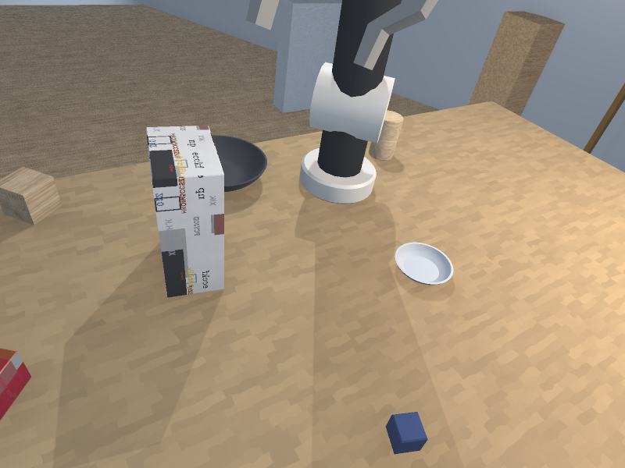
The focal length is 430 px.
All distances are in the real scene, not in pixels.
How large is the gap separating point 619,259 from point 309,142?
541 mm

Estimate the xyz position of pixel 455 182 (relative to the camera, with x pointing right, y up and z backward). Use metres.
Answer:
(0.256, 0.093, -0.761)

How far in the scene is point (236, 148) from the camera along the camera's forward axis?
70.7 cm

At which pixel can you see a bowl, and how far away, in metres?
(423,264), 0.579 metres

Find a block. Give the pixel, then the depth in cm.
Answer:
[28, 195], 51.8 cm

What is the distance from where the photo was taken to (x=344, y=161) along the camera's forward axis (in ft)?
2.098

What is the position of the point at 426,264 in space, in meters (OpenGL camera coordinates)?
(0.155, -0.042, -0.578)

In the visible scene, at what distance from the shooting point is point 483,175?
792mm

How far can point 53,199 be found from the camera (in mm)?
558

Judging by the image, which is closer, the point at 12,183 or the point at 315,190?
the point at 12,183

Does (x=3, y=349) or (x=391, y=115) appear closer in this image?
(x=3, y=349)

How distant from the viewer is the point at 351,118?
0.582 metres

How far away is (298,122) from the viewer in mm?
2820

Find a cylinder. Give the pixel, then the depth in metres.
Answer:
[387,137], 0.753 metres

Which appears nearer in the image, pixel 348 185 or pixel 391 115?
pixel 348 185

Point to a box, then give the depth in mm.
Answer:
(188,207), 411 mm

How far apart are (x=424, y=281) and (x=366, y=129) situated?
0.221 metres

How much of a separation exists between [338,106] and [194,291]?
0.307m

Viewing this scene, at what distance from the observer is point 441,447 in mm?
396

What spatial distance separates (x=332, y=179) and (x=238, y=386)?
13.66 inches

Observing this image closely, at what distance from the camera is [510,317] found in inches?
20.90
